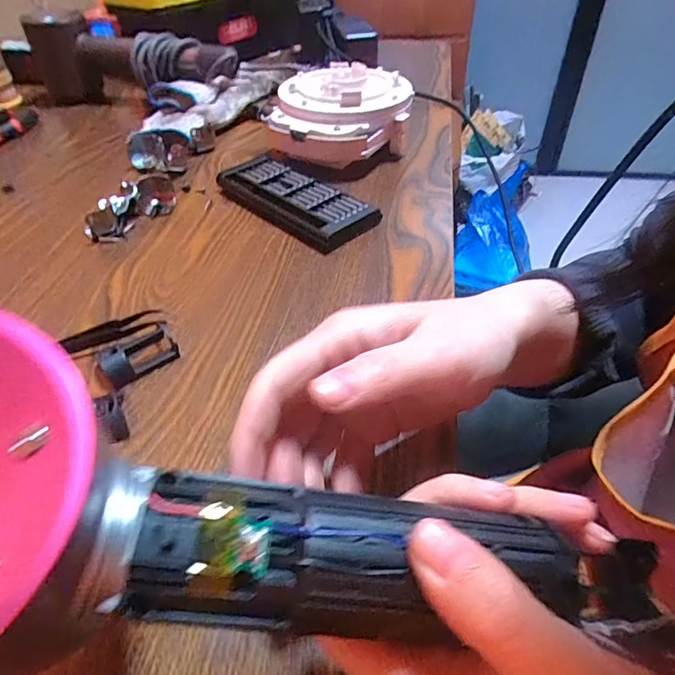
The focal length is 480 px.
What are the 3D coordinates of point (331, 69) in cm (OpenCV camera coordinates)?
(-0.6, -28.3, 50.3)

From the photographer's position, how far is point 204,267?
0.376 m

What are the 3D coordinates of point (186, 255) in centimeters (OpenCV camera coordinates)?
(-12.2, -6.6, 38.5)

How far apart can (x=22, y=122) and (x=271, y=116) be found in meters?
0.341

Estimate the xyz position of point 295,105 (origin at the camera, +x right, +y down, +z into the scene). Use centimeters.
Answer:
(-4.1, -22.9, 46.9)

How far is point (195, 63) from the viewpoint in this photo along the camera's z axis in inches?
22.41

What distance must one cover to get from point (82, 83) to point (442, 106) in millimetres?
506

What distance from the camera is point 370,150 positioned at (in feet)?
1.503

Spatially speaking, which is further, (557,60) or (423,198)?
(557,60)

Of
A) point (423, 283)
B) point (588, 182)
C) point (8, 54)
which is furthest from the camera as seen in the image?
point (588, 182)

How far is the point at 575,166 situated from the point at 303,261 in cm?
175.6

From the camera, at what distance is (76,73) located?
65.6 centimetres

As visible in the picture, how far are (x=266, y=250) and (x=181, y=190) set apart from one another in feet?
0.445

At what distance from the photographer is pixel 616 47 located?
1.550 metres

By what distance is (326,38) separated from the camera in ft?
2.190

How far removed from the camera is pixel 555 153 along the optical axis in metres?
1.704

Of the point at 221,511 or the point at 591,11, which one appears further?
the point at 591,11

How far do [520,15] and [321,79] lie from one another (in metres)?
1.309

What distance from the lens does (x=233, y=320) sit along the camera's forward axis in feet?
1.088

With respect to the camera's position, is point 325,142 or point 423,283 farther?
point 325,142

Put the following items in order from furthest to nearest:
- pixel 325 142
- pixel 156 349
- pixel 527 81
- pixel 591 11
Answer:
1. pixel 527 81
2. pixel 591 11
3. pixel 325 142
4. pixel 156 349

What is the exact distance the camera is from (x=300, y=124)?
0.456 m

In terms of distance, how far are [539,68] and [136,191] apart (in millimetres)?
1580
